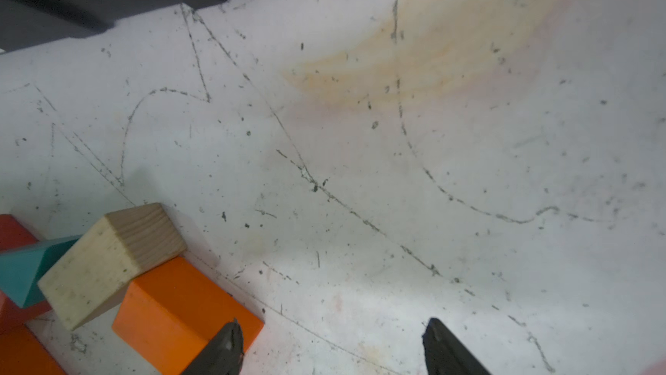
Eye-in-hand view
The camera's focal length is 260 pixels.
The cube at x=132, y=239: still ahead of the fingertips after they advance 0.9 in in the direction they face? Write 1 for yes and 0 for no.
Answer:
1
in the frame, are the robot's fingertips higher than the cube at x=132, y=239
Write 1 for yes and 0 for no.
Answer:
0.
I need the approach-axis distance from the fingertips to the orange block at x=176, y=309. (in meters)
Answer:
0.02 m.
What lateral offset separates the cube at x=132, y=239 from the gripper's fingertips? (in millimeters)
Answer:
92 mm to the left.
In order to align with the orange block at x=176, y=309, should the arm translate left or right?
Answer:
Left.
